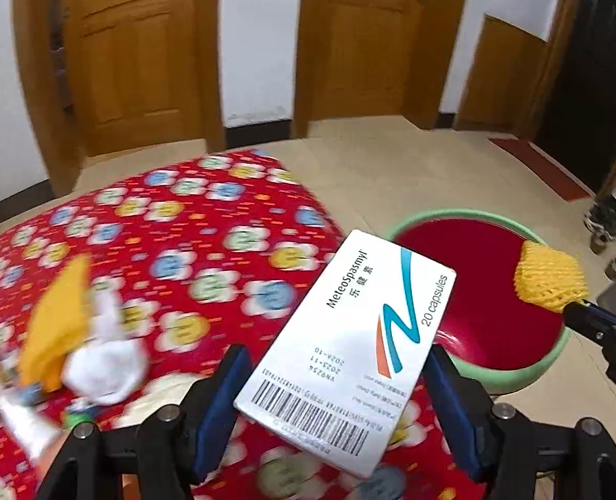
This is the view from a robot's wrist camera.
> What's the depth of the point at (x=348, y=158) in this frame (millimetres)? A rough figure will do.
1522mm
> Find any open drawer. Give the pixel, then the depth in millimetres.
The camera can't see the open drawer from here.
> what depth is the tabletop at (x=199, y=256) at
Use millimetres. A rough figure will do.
278mm
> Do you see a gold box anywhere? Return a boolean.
false
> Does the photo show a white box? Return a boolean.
true
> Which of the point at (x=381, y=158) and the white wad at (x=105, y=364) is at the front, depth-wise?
the white wad at (x=105, y=364)
